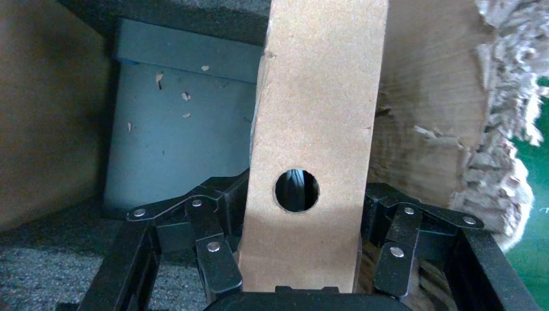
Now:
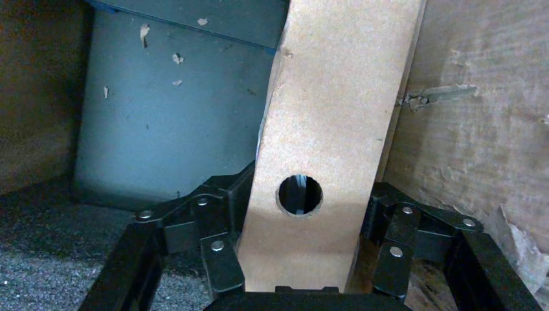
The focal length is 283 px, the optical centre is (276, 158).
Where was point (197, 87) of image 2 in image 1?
[202, 118]
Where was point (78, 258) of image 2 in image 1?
hidden
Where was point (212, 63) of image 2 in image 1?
[214, 99]
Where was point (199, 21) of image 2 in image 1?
[202, 67]
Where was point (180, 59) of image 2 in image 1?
[188, 97]
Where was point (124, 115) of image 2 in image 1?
[144, 144]
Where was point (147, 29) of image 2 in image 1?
[161, 75]
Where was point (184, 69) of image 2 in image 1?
[192, 104]
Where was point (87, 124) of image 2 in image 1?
[114, 153]
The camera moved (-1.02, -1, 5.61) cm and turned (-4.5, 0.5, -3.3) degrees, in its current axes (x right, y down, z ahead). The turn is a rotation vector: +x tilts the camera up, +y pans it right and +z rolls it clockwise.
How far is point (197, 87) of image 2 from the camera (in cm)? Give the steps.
Same point in image 1: (202, 118)
Lens distortion: small
With the camera's turn undone = (202, 118) rotated by (4.5, -0.5, 3.3) degrees = (201, 91)
Disparity in x = 201 - 197 = 4 px, too small to triangulate
Estimated depth ≈ 26.1 cm
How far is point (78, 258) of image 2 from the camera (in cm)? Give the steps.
Same point in image 1: hidden, so can't triangulate
Estimated depth ≈ 18.1 cm
